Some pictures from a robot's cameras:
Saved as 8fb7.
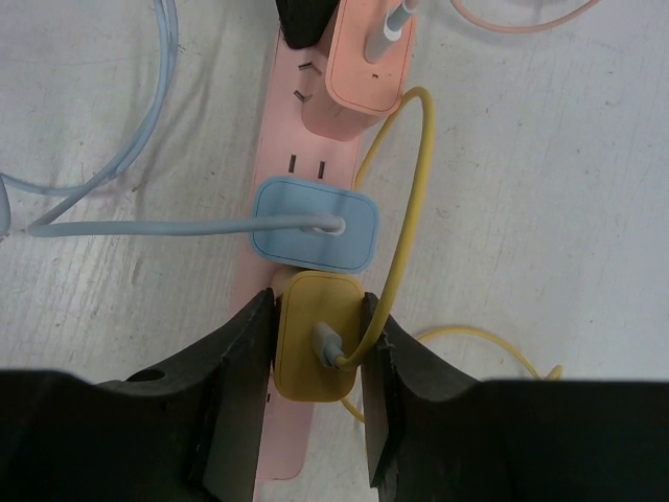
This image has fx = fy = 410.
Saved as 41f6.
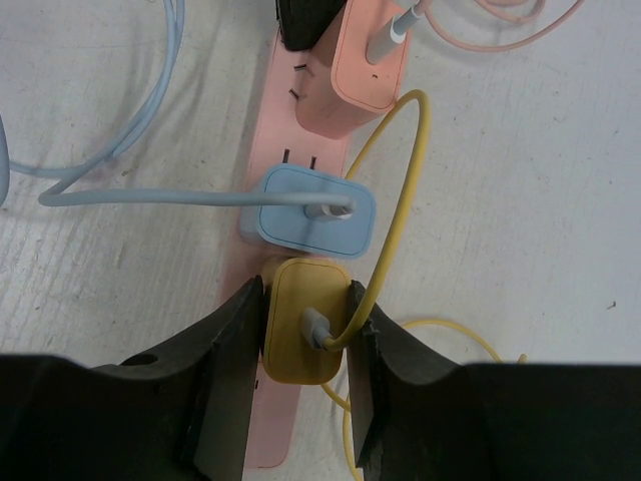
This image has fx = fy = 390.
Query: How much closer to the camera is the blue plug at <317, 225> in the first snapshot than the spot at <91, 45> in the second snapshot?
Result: 4.6 cm.
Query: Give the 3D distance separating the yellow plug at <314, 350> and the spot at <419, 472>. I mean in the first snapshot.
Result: 7.2 cm.
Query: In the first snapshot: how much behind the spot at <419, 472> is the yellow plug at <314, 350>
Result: 7.0 cm.
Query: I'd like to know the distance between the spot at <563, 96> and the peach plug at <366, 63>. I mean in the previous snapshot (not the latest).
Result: 15.2 cm.
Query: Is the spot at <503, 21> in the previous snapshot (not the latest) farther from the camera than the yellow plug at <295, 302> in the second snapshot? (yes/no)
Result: Yes.
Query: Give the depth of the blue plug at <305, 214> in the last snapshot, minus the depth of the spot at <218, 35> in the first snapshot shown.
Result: -5.5 cm.
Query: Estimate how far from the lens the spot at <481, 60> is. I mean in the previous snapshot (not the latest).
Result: 20.9 cm.
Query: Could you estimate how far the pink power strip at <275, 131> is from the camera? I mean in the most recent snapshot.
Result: 16.3 cm.
